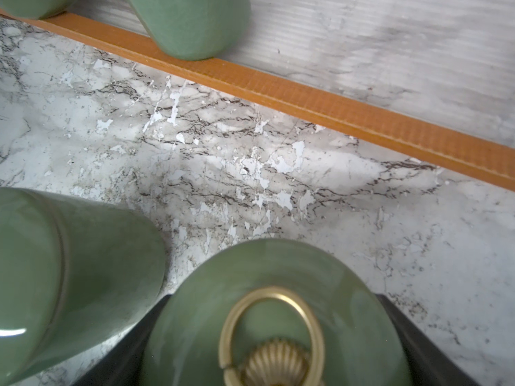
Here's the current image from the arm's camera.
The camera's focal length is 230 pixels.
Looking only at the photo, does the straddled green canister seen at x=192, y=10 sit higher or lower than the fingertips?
higher
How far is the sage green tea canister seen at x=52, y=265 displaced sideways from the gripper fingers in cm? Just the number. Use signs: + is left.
8.3
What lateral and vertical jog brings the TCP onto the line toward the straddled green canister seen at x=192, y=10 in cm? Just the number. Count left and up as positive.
[4.8, 10.9]
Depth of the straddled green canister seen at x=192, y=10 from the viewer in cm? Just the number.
12.7
